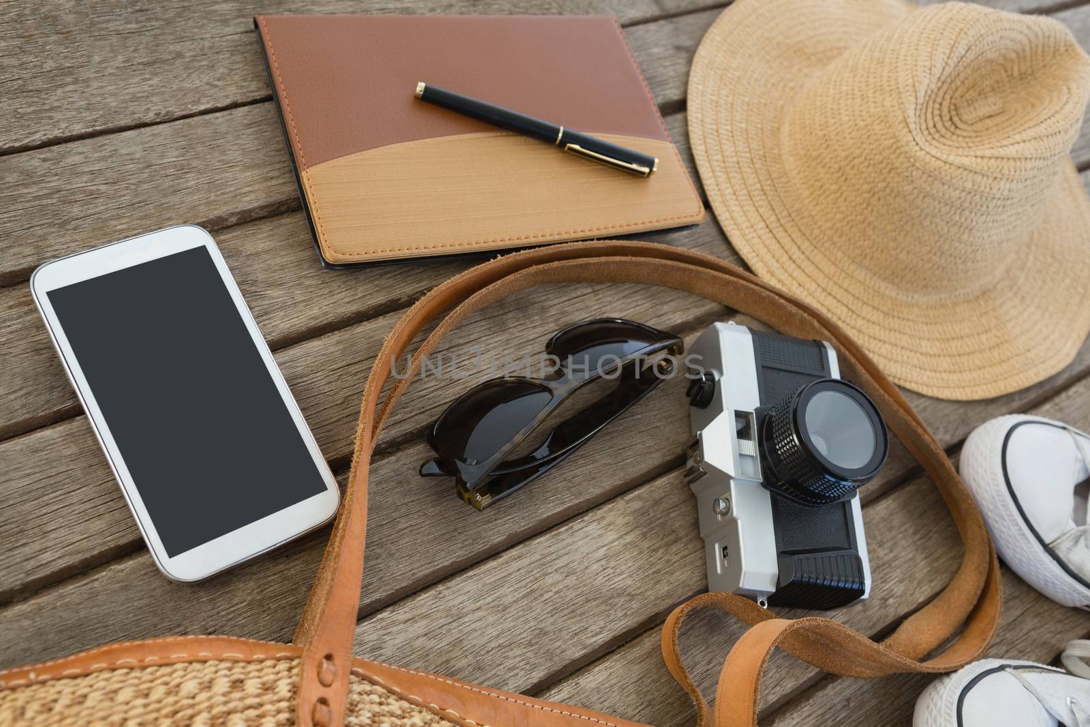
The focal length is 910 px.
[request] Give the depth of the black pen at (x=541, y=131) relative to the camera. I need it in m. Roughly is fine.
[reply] roughly 0.45 m
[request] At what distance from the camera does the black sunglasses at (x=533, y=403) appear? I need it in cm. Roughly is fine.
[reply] roughly 40 cm
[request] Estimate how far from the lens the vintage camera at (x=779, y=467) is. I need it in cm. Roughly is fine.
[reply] roughly 40 cm
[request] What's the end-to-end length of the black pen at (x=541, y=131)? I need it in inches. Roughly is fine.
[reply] roughly 5 in
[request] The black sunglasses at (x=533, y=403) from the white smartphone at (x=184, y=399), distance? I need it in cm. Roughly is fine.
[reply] roughly 15 cm
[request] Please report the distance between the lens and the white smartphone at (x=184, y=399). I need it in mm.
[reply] roughly 373 mm
